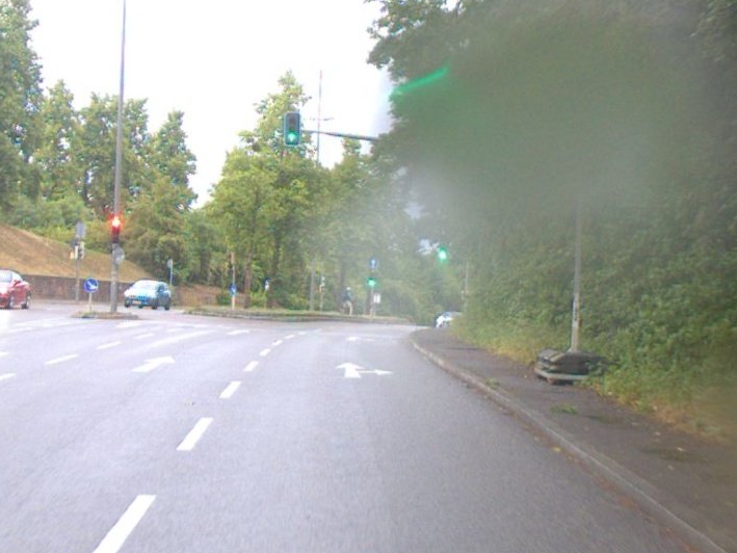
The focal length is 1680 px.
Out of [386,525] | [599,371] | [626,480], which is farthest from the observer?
[599,371]

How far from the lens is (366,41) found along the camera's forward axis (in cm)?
4578

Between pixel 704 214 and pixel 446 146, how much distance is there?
2763cm

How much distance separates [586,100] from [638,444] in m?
10.1

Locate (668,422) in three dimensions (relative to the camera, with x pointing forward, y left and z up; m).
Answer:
(16.18, -2.89, -1.34)

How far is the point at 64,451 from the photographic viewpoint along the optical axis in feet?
43.8

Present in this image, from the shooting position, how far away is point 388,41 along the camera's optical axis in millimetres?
45427

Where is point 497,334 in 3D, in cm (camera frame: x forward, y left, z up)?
(3500, -268, -114)

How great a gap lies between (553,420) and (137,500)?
604 cm

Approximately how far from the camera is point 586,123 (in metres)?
23.2

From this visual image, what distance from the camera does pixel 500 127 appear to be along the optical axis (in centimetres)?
3901

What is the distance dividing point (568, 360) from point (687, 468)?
33.6 ft

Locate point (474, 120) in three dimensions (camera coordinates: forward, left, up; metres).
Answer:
(44.91, -2.84, 4.00)

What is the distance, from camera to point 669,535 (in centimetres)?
964

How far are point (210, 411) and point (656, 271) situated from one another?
579 centimetres

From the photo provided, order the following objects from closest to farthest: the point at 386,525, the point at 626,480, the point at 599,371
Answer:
the point at 386,525
the point at 626,480
the point at 599,371

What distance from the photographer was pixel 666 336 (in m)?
20.2

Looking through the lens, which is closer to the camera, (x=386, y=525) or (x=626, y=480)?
(x=386, y=525)

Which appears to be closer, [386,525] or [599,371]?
[386,525]

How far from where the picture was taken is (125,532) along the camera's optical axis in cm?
936

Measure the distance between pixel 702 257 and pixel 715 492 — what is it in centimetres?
713

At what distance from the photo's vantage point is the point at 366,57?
4573 centimetres
